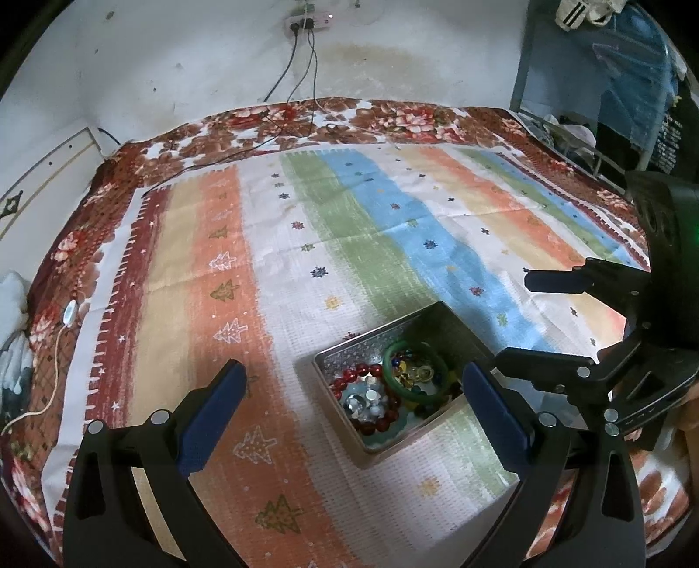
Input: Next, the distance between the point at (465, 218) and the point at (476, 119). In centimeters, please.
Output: About 91cm.
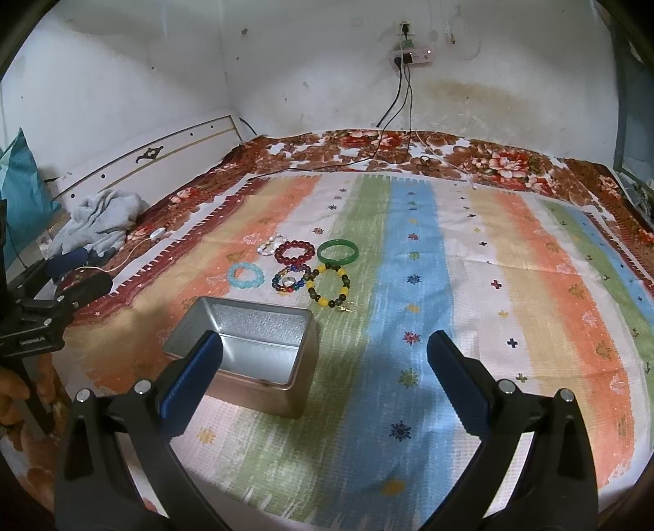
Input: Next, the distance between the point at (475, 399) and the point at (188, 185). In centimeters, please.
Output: About 107cm.
